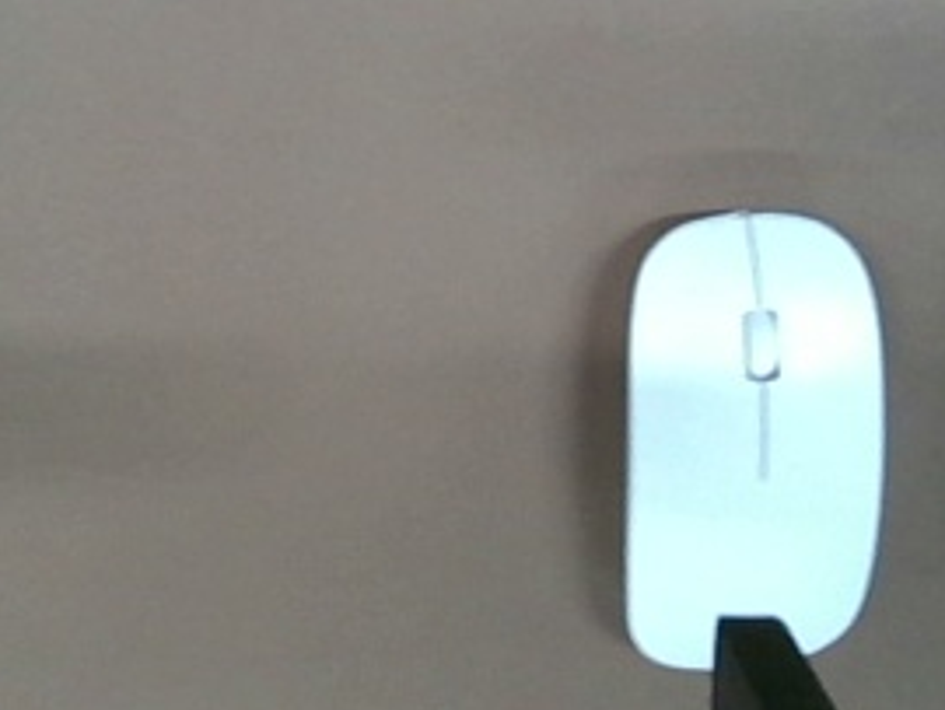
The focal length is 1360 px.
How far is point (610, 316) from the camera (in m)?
0.316
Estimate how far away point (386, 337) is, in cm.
31.3
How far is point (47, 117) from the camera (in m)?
0.297
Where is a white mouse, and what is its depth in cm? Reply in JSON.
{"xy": [757, 372], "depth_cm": 29.8}
